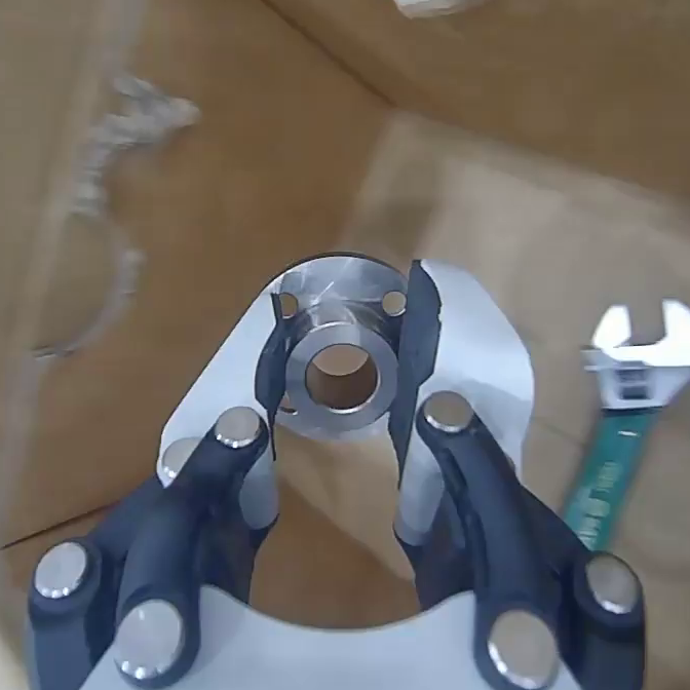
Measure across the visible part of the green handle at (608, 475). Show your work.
True size ≈ 1.9 cm
Endpoints: (582, 466), (629, 482)
Size in pixels = sqrt((629 - 582)^2 + (482 - 466)^2) = 50 px
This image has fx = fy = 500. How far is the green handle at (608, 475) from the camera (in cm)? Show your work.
Distance = focal length * true size / size in pixels = 500 * 1.9 / 50 = 19.0 cm
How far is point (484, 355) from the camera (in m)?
0.101
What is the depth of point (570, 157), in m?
0.201
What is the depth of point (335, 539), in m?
0.263
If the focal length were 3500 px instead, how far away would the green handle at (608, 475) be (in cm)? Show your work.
Distance = focal length * true size / size in pixels = 3500 * 1.9 / 50 = 133.0 cm
